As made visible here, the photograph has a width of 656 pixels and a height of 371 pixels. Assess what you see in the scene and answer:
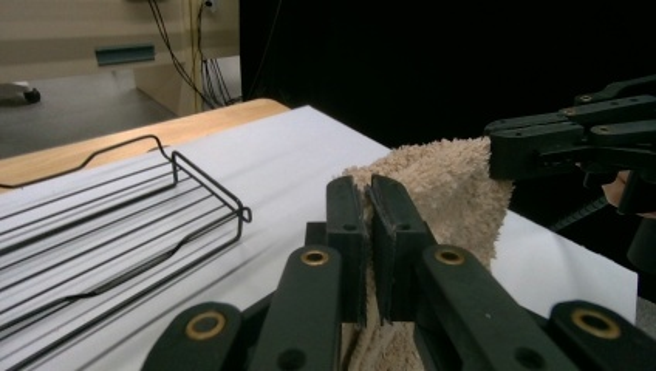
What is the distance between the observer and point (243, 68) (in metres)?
1.388

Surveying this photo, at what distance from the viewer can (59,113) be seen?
1.560 metres

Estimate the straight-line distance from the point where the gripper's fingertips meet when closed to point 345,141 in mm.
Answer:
406

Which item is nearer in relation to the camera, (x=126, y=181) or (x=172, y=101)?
(x=126, y=181)

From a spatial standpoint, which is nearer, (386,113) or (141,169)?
(141,169)

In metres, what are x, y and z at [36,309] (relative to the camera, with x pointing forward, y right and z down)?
(0.232, -0.203, 0.086)

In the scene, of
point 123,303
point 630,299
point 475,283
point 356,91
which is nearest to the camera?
point 475,283

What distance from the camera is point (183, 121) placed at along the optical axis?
20.38 inches

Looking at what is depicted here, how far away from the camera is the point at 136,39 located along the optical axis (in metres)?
1.289

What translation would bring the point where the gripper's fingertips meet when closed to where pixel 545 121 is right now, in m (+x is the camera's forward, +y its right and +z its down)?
(0.053, 0.099, -0.040)

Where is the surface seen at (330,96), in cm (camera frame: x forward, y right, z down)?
(148.7, 0.8, -39.5)

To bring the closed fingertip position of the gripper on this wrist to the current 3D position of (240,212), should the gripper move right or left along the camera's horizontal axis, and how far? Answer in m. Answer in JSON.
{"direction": "left", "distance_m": 0.087}

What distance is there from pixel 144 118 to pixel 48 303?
1.641m

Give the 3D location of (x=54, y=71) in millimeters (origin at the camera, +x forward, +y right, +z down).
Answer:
(1147, -943, -393)

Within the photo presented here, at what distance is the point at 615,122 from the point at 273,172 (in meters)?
0.326

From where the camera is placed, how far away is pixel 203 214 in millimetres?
335

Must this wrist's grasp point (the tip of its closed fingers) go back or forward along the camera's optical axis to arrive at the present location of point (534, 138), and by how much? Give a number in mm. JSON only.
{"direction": "forward", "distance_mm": 40}

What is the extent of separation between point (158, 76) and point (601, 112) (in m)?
1.920

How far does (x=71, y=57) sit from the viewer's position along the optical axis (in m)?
1.165

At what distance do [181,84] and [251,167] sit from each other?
1.399 m

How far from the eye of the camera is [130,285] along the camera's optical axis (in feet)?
0.850

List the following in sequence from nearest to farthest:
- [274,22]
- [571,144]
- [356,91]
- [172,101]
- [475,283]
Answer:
[475,283], [571,144], [274,22], [356,91], [172,101]

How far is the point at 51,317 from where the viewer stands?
23.0cm

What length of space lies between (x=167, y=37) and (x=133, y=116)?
0.497 m

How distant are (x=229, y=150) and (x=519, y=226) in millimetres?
373

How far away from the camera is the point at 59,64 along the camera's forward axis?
1146 millimetres

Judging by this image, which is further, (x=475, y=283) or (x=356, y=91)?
(x=356, y=91)
